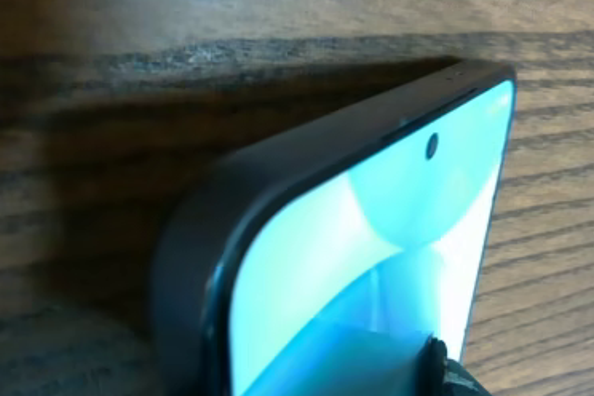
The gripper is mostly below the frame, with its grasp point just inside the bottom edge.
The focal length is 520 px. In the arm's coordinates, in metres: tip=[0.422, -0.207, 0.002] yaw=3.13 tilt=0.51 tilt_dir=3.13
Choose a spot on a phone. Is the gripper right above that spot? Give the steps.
Phone: at (318, 253)
Spot straight below the gripper: (334, 381)
Error right in the picture ≈ -0.010 m
Error up in the picture ≈ 0.040 m
Picture right, in the arm's axes = (cos(yaw), sin(yaw)) = (cos(3.13), sin(3.13)) = (-1.000, 0.012)
Picture up, in the arm's axes = (-sin(yaw), cos(yaw)) = (-0.012, -1.000)
Move = error right × picture right + error up × picture up = -0.010 × (-1.000, 0.012) + 0.040 × (-0.012, -1.000) = (0.010, -0.040) m
Target = tip + move = (0.422, -0.207) + (0.010, -0.040) = (0.432, -0.247) m
Distance to move = √(0.010² + (-0.040)²) = 0.041 m
Lined up (within 0.02 m)? 0.041 ≥ 0.02, so no
